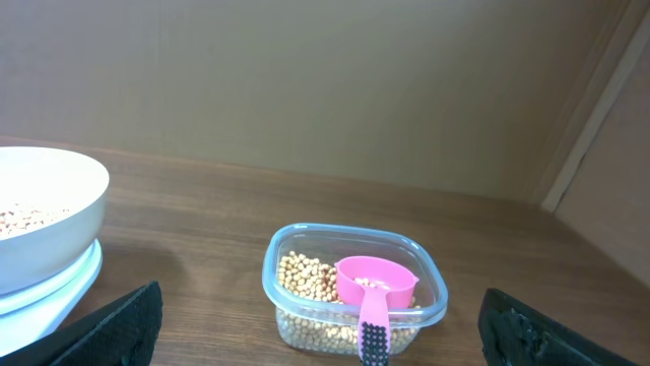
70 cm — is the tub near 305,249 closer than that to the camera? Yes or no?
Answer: yes
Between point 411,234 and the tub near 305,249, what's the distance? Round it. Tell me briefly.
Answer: Straight-line distance, point 411,234 to the tub near 305,249: 22 cm.
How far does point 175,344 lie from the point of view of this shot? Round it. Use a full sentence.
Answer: From the viewpoint of this photo, point 175,344 is 28 cm away.
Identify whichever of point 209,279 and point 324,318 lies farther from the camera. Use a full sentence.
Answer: Comparing point 209,279 with point 324,318, the object at greater depth is point 209,279.
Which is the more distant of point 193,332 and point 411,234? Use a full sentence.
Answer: Comparing point 411,234 and point 193,332, the more distant object is point 411,234.
